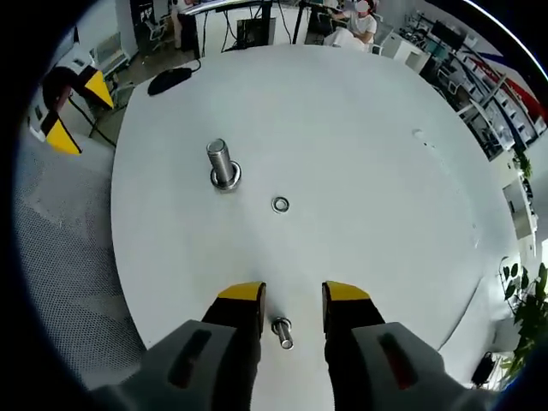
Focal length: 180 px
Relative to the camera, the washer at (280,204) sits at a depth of 21 centimeters.
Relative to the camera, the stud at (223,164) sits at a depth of 16 centimeters.
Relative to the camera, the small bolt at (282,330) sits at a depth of 13 centimeters.
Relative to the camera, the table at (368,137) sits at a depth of 27 centimeters.
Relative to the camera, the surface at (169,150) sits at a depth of 22 centimeters.
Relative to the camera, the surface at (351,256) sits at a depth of 19 centimeters.
